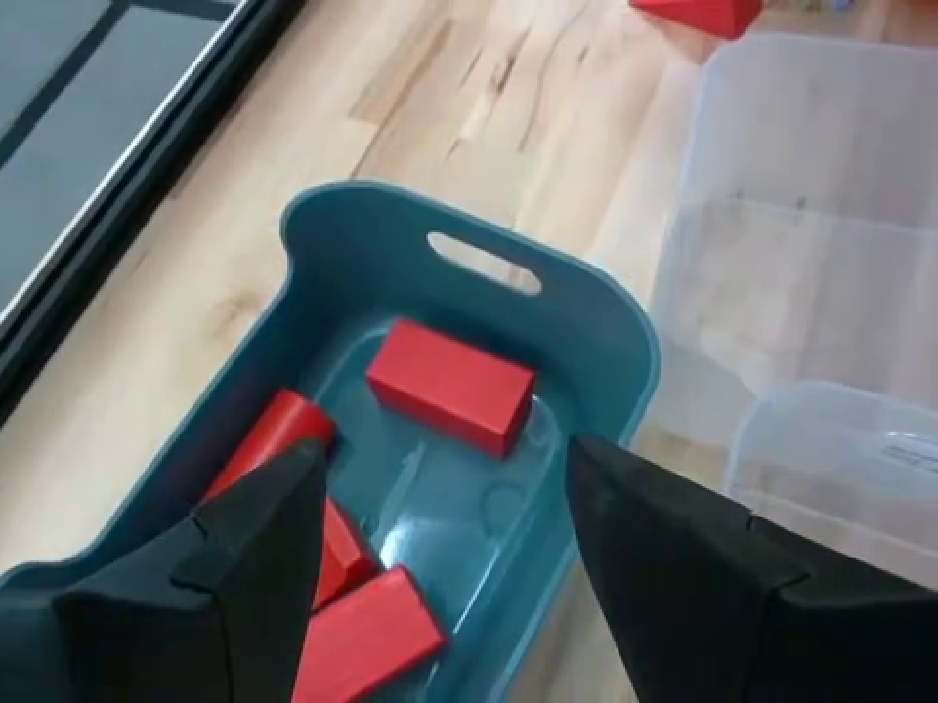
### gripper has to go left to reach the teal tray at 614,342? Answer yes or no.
no

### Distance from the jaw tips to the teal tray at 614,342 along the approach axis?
~10.3 centimeters

